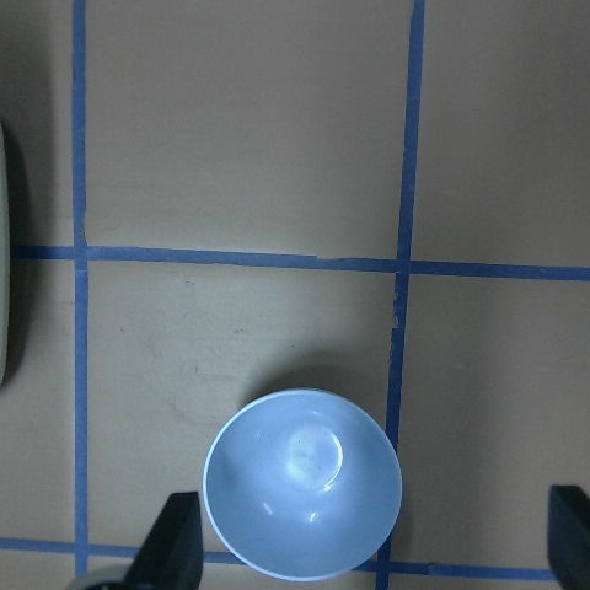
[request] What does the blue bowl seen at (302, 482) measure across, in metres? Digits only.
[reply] 0.136
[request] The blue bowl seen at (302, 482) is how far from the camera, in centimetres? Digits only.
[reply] 44.3
